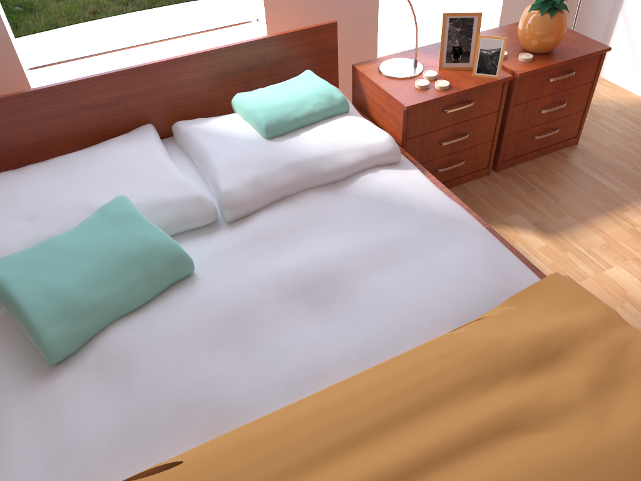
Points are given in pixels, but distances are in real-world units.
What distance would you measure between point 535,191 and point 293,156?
40.2 inches

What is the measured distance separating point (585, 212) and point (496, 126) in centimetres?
45

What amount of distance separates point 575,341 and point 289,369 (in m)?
0.62

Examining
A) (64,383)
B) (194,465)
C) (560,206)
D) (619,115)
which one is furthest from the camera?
(619,115)

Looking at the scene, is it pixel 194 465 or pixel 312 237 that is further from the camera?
pixel 312 237

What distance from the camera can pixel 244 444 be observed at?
1053 millimetres

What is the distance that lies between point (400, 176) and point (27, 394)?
1142 mm

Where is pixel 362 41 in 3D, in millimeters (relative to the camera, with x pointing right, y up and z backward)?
(185, 868, -2425)

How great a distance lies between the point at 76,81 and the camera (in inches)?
69.2

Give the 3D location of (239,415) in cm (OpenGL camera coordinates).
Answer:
(-17, -36, -114)

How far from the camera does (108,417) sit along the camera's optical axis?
1.15m

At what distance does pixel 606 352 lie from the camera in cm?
117

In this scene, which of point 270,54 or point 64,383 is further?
point 270,54

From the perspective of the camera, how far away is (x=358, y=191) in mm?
1676

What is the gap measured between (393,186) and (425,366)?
657 mm

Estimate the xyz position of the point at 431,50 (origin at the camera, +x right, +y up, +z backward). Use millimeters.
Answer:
(426, 729, -2130)

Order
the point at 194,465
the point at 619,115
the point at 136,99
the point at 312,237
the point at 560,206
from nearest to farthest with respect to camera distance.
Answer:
the point at 194,465
the point at 312,237
the point at 136,99
the point at 560,206
the point at 619,115

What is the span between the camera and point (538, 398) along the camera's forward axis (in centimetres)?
110

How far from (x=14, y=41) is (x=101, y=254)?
3.56ft

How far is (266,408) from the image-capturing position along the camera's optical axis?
1.14 m

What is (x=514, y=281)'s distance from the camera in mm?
1382

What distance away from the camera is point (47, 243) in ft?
4.47

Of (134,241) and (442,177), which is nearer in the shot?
(134,241)
